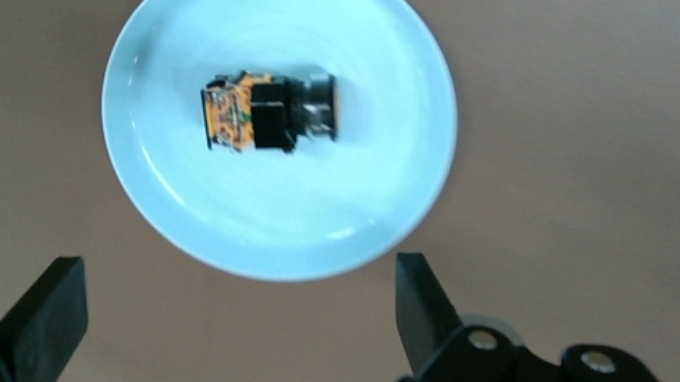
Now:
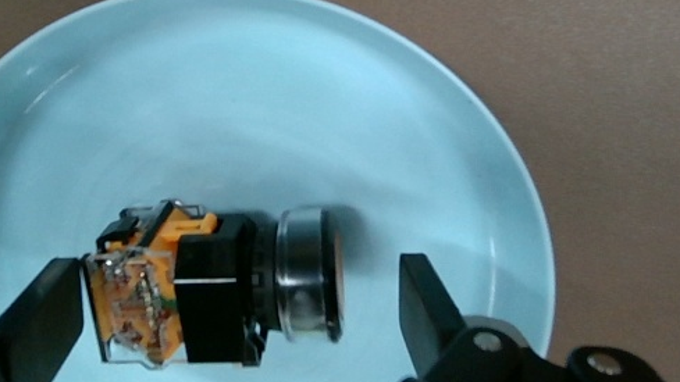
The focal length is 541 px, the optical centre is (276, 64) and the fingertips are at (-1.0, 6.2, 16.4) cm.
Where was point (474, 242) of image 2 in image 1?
[413, 101]
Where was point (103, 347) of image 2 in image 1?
[209, 141]
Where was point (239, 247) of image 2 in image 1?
[285, 89]
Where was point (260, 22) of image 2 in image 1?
out of view
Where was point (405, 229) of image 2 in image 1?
[375, 91]
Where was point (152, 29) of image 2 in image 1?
out of view
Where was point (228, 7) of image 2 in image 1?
out of view
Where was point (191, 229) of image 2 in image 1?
[258, 80]
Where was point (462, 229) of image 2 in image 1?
[407, 94]
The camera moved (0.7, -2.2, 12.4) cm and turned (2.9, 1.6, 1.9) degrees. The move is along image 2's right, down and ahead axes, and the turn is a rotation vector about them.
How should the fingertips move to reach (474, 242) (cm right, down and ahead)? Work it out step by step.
Same point in image 1: (413, 101)
Lens distortion: small
Without the rotation = (413, 101) rotated by (-2.9, -1.6, -1.9) degrees = (399, 124)
Disparity in y = 124 - 242 = -118 px
Pixels from centre = 124 - 64 = 60 px
Depth = (focal length · move down - pixels from centre · move ahead) / disparity = (541 · (-2.2) - 60 · 12.4) / (-118) = (-1190.2 - 744) / (-118) = -1934.2 / (-118) = 16.4 cm
Right of the camera = (x - centre x) · depth / focal length = (474 - 276) · 16.4 / 541 = 6.0 cm
Down from the camera = (y - centre y) · depth / focal length = (242 - 64) · 16.4 / 541 = 5.4 cm
From the fingertips = (right, down, depth) - fingertips = (6.0, 5.4, 16.4) - (-1.0, 6.2, 16.4) = (7.0, -0.8, 0.0) cm
Is that point where the fingertips would close? no
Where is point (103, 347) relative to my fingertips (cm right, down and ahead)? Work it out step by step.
Same point in image 1: (209, 141)
Lens distortion: small
Without the rotation = (209, 141) rotated by (-2.9, -1.6, -1.9) degrees = (196, 172)
Disparity in y = 172 - 347 = -175 px
Pixels from centre = 172 - 64 = 108 px
Depth = (focal length · move down - pixels from centre · move ahead) / disparity = (541 · (-2.2) - 108 · 12.4) / (-175) = (-1190.2 - 1339.2) / (-175) = -2529.4 / (-175) = 14.5 cm
Right of the camera = (x - centre x) · depth / focal length = (103 - 276) · 14.5 / 541 = -4.6 cm
Down from the camera = (y - centre y) · depth / focal length = (347 - 64) · 14.5 / 541 = 7.6 cm
From the fingertips = (right, down, depth) - fingertips = (-4.6, 7.6, 14.5) - (-1.0, 6.2, 16.4) = (-3.6, 1.4, -1.9) cm
Is that point where the fingertips would close? maybe
